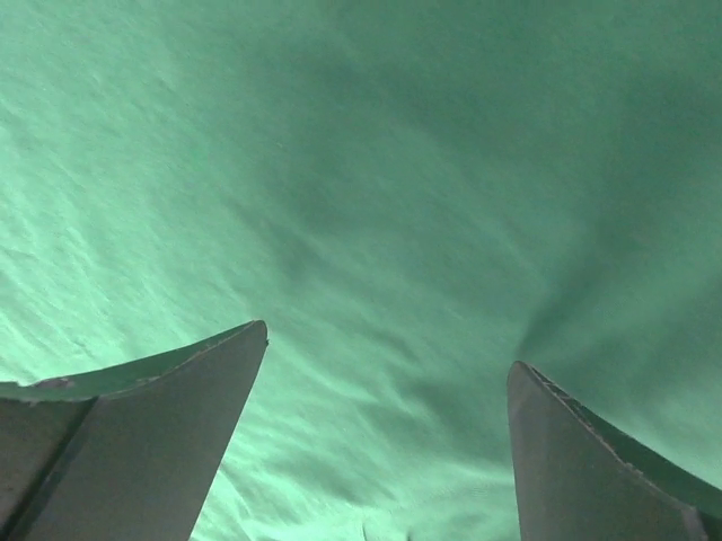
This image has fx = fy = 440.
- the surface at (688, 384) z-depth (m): 0.145
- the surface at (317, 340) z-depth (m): 0.168
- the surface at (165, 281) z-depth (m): 0.164
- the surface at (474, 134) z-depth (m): 0.113
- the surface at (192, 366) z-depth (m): 0.094
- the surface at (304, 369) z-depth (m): 0.179
